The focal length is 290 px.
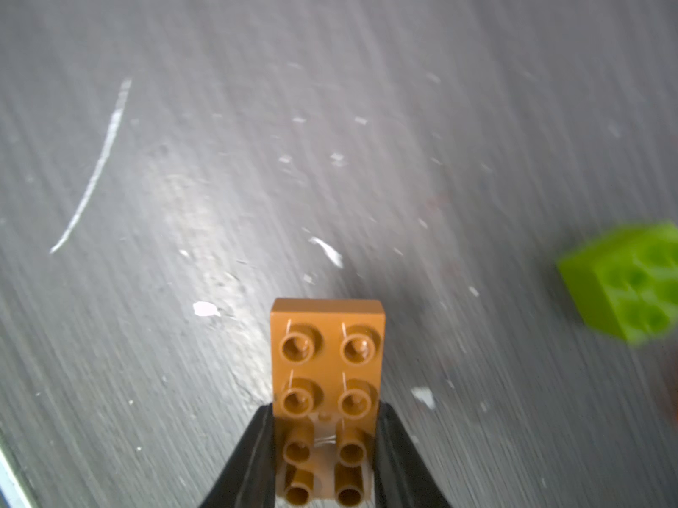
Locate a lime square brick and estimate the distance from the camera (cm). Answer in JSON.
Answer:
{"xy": [637, 281], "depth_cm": 10.2}

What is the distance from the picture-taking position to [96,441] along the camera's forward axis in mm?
132

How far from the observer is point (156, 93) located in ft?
0.391

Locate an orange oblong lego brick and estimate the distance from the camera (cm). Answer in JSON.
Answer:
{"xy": [329, 352], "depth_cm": 7.7}

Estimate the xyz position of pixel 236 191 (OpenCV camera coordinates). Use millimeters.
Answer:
(-44, -25, 122)

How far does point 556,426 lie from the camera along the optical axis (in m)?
0.127

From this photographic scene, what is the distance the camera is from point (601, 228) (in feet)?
0.394

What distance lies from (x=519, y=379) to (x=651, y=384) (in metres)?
0.056

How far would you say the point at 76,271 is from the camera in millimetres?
126

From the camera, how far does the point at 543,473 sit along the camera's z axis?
0.422 feet

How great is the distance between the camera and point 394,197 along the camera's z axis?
0.121 meters

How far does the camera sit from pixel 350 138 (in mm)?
119

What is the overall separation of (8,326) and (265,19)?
0.172 metres

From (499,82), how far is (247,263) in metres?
0.126

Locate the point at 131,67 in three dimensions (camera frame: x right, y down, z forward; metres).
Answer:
(-0.087, -0.073, 0.119)

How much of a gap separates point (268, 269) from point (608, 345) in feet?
0.492
